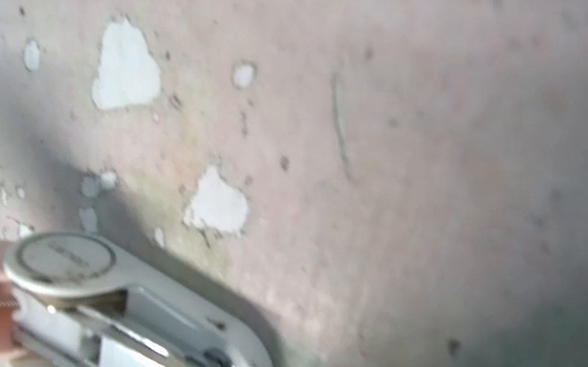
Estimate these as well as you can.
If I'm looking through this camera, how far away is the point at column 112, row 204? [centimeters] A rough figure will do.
approx. 10 cm
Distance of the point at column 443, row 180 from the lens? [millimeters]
approx. 69 mm
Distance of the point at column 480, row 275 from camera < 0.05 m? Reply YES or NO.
NO
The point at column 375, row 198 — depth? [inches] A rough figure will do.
approx. 3 in
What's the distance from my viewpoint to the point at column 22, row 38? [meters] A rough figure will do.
approx. 0.11 m
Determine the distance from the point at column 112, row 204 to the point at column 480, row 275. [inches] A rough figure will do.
approx. 3 in
